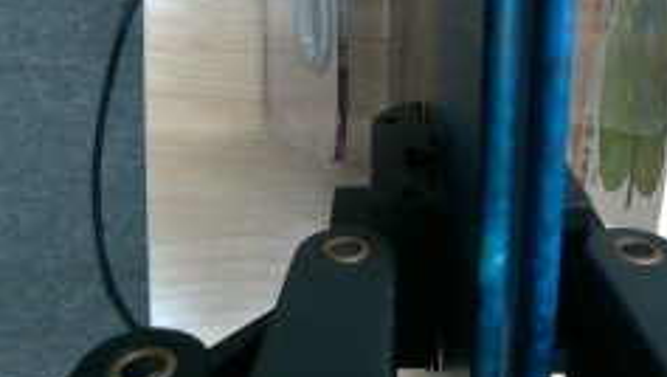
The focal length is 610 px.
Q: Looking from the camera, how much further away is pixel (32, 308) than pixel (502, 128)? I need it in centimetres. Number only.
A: 90.9
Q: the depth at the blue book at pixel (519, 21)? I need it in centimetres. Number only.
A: 6.1
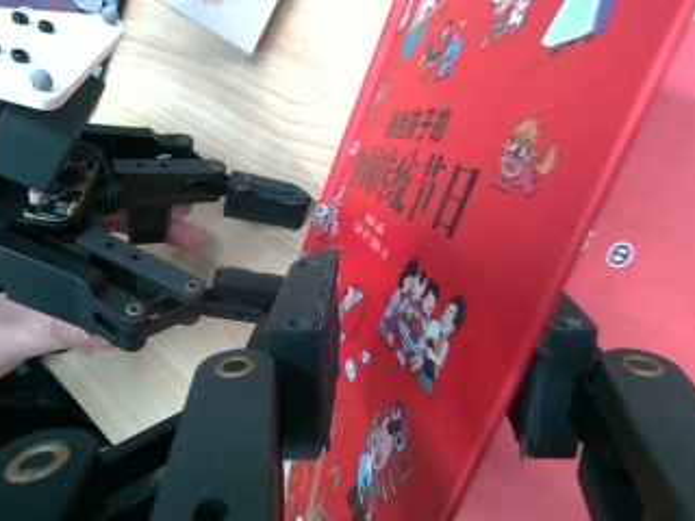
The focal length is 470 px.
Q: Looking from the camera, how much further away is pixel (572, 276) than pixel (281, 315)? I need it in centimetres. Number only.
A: 10.6
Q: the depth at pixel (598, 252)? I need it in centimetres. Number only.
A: 17.9
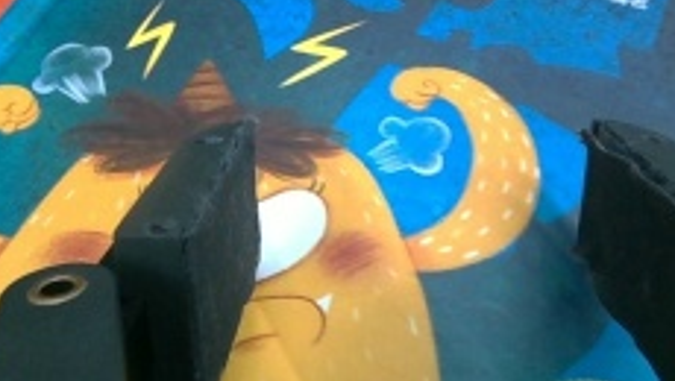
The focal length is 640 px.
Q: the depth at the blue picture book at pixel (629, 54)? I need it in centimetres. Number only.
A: 12.8
